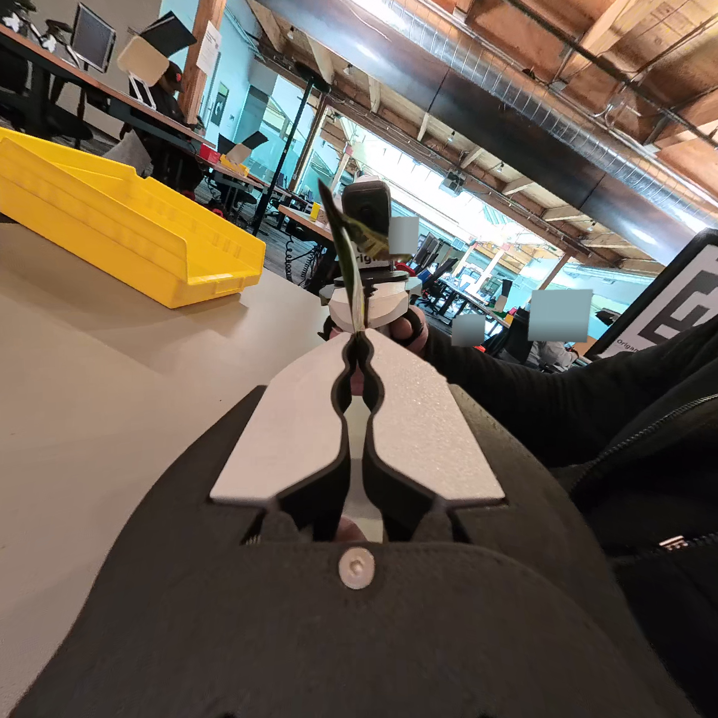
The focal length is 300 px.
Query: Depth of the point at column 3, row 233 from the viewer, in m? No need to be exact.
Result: 0.4
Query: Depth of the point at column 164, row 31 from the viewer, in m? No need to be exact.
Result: 1.9
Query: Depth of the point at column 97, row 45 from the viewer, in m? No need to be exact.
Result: 2.3
